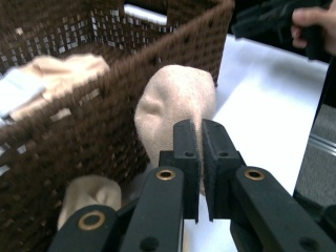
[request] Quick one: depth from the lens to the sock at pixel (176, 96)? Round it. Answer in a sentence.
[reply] It's roughly 12 cm from the lens.
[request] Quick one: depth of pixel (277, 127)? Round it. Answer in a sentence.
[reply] It's roughly 30 cm from the lens.
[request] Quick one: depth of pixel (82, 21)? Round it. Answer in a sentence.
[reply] It's roughly 40 cm from the lens.
